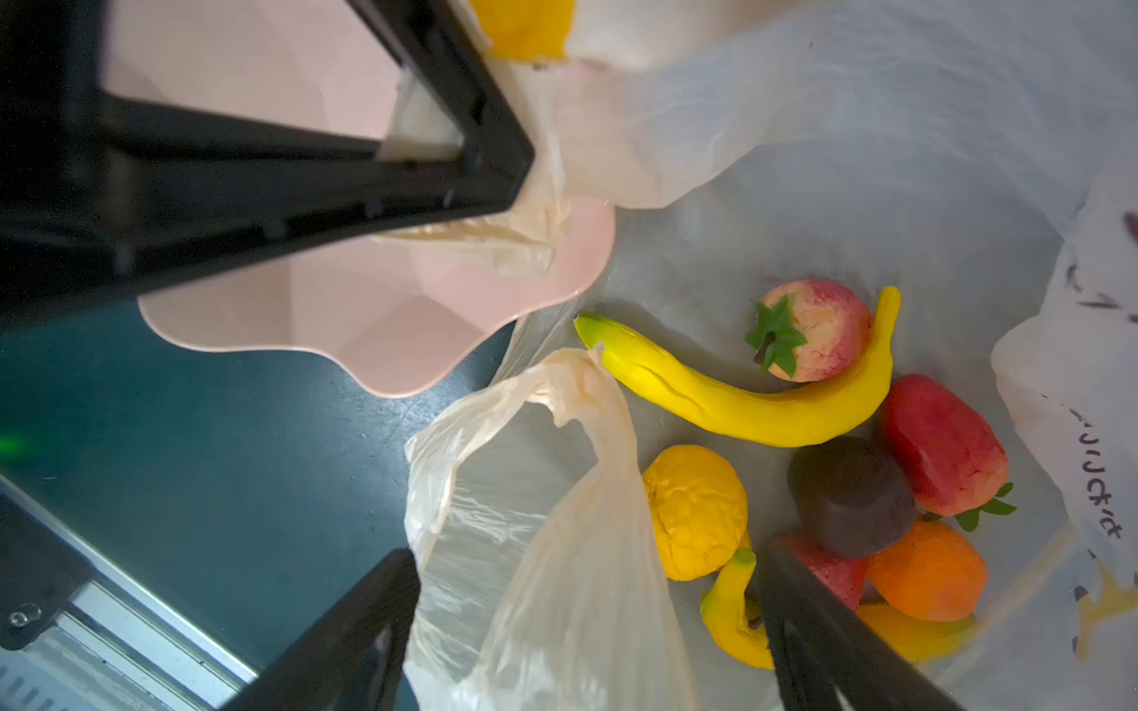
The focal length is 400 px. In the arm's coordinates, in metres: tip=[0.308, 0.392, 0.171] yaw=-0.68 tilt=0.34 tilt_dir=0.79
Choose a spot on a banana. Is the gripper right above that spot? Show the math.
Banana: at (804, 416)
Going straight down, the gripper lands at: (572, 402)
Error right in the image ≈ 0.132 m
Error up in the image ≈ 0.000 m
Image right, in the arm's axes = (cos(yaw), sin(yaw)) = (cos(-0.68), sin(-0.68)) = (0.778, -0.629)
Image up, in the arm's axes = (-sin(yaw), cos(yaw)) = (0.629, 0.778)
Move = error right · image right + error up · image up = 0.132 · (0.778, -0.629) + 0.000 · (0.629, 0.778) = (0.103, -0.083) m
Target = tip + move = (0.308, 0.392) + (0.103, -0.083) = (0.411, 0.309) m
Distance to move = √(0.103² + (-0.083)²) = 0.132 m
Lined up (within 0.02 m)? 0.132 ≥ 0.02, so no
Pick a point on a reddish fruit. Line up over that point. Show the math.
Reddish fruit: at (942, 442)
Going straight down, the gripper lands at: (572, 402)
Error right in the image ≈ 0.206 m
Error up in the image ≈ -0.011 m
Image right, in the arm's axes = (cos(yaw), sin(yaw)) = (cos(-0.68), sin(-0.68)) = (0.778, -0.629)
Image up, in the arm's axes = (-sin(yaw), cos(yaw)) = (0.629, 0.778)
Move = error right · image right + error up · image up = 0.206 · (0.778, -0.629) + (-0.011) · (0.629, 0.778) = (0.153, -0.138) m
Target = tip + move = (0.308, 0.392) + (0.153, -0.138) = (0.461, 0.254) m
Distance to move = √(0.153² + (-0.138)²) = 0.206 m
Already lined up (within 0.02 m)? 0.206 ≥ 0.02, so no
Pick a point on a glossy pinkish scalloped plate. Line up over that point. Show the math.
Glossy pinkish scalloped plate: at (393, 307)
Going straight down, the gripper lands at: (572, 402)
Error right in the image ≈ -0.095 m
Error up in the image ≈ 0.057 m
Image right, in the arm's axes = (cos(yaw), sin(yaw)) = (cos(-0.68), sin(-0.68)) = (0.778, -0.629)
Image up, in the arm's axes = (-sin(yaw), cos(yaw)) = (0.629, 0.778)
Move = error right · image right + error up · image up = -0.095 · (0.778, -0.629) + 0.057 · (0.629, 0.778) = (-0.038, 0.104) m
Target = tip + move = (0.308, 0.392) + (-0.038, 0.104) = (0.270, 0.496) m
Distance to move = √((-0.038)² + 0.104²) = 0.111 m
Already lined up (within 0.02 m)? 0.111 ≥ 0.02, so no
